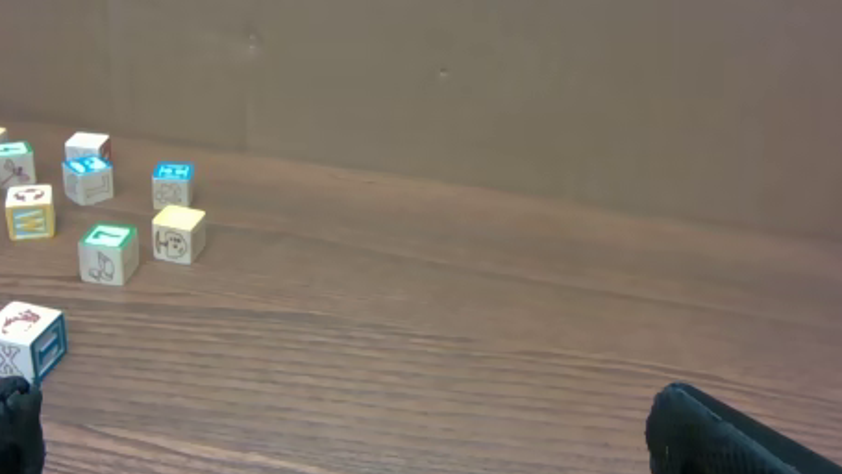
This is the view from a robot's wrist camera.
<question>would the cream cube at pixel (106, 249) be more than 9cm across
1) No
2) Yes</question>
<answer>1</answer>
<question>How far is the cream cube at pixel (106, 249) from where the picture was taken?
1) 18.5cm
2) 40.1cm
3) 3.9cm
4) 8.5cm</question>
<answer>2</answer>
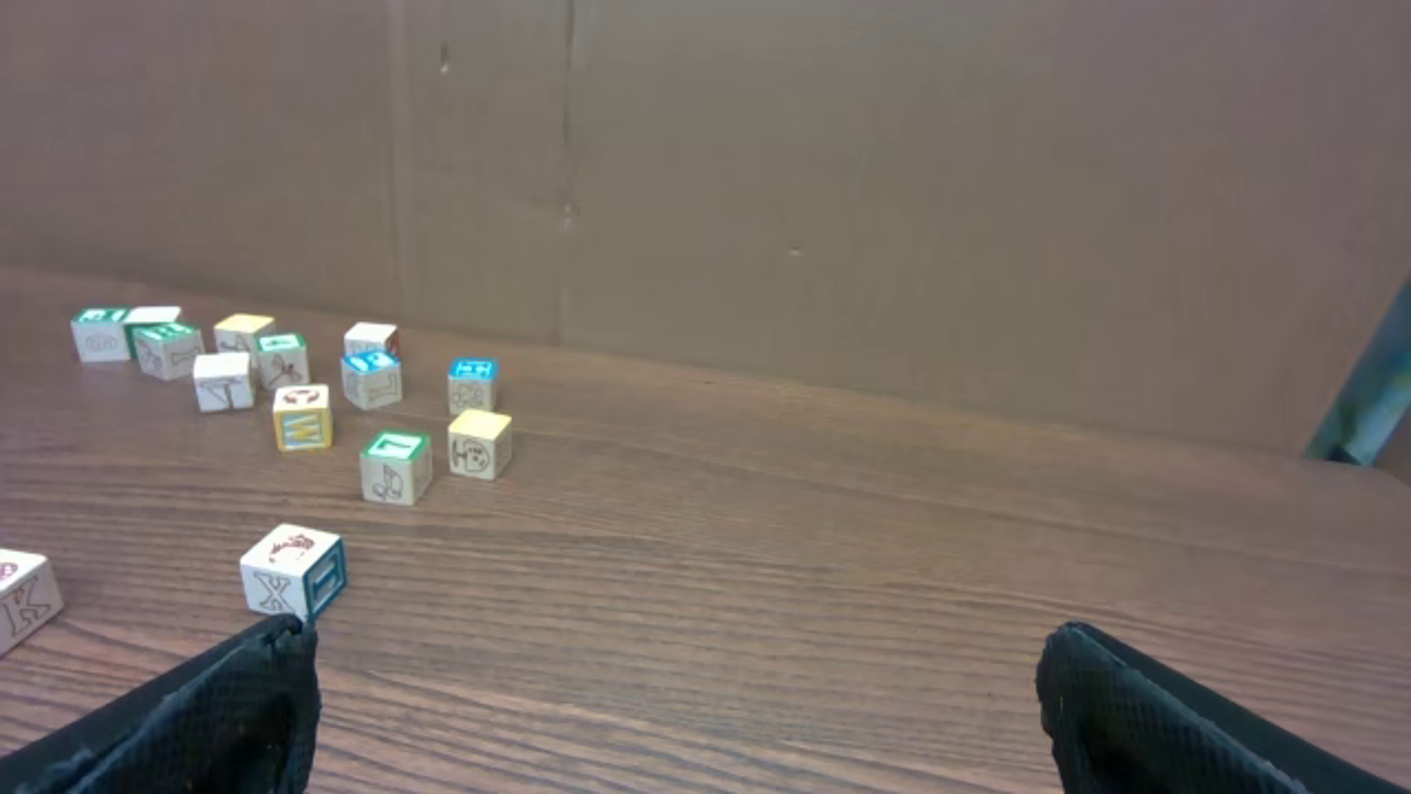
<question>would the tree-picture cube at pixel (477, 437) be more than 7cm across
1) No
2) Yes</question>
<answer>1</answer>
<question>How far is the tree-picture cube at pixel (477, 437) from where the picture was taken?
1) 43.2cm
2) 68.9cm</question>
<answer>1</answer>
